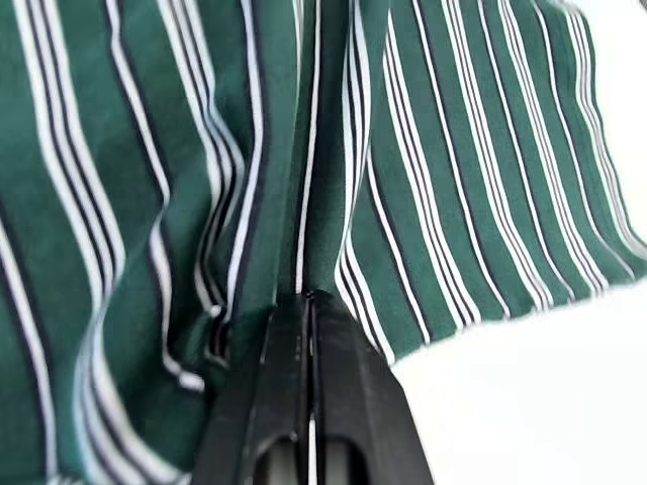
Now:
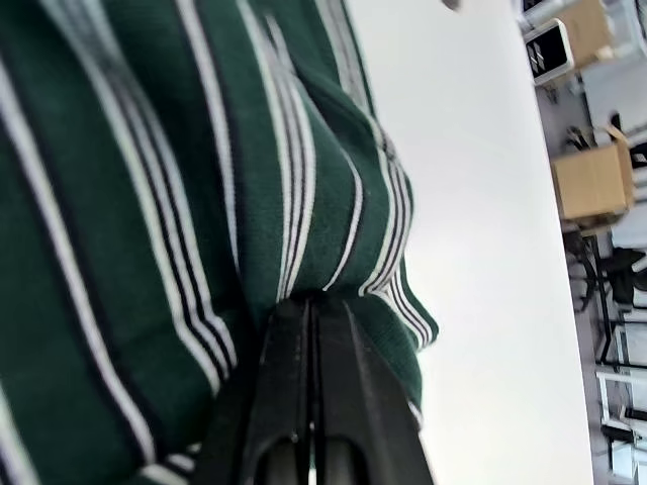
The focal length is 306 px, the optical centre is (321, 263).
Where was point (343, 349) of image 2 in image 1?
on the gripper
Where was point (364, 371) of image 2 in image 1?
on the gripper
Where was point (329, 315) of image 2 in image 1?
on the gripper
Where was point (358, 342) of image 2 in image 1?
on the gripper
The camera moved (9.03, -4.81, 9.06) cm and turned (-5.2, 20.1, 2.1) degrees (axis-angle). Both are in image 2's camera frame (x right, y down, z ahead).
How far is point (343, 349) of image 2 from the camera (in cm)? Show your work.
In image 1: it moves with the camera, so can't triangulate
Estimated depth ≈ 6.6 cm
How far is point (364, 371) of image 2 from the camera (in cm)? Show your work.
In image 1: it moves with the camera, so can't triangulate
Estimated depth ≈ 6.2 cm
